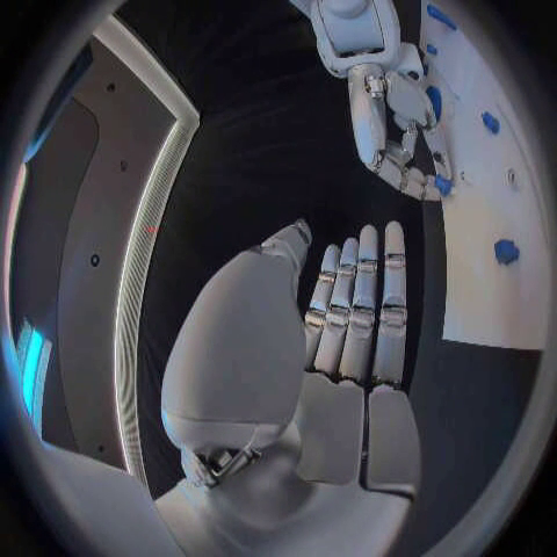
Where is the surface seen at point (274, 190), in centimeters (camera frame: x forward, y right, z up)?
(62.5, -2.3, 29.4)

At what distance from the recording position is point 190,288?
68.0cm

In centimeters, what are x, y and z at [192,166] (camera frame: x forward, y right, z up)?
(98.4, -66.7, 68.5)

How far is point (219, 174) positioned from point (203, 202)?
0.511ft

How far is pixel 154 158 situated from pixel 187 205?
656 mm

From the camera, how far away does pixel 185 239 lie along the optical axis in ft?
2.563

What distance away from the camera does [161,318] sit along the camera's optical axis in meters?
0.739

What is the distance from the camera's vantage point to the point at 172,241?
842 mm

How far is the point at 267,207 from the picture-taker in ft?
2.034

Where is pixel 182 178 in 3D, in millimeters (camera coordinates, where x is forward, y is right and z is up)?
(1005, -755, 629)

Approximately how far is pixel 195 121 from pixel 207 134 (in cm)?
38.8

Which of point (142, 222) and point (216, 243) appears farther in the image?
point (142, 222)

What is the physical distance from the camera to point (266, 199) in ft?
2.043

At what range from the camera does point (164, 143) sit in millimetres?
976

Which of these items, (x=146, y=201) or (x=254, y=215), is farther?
(x=146, y=201)

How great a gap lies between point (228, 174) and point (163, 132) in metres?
0.999

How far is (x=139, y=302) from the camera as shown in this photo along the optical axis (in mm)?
890

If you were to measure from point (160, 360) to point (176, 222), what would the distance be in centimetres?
67.6

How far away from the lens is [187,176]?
97.1 centimetres

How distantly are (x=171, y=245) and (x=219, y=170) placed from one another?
1.541ft
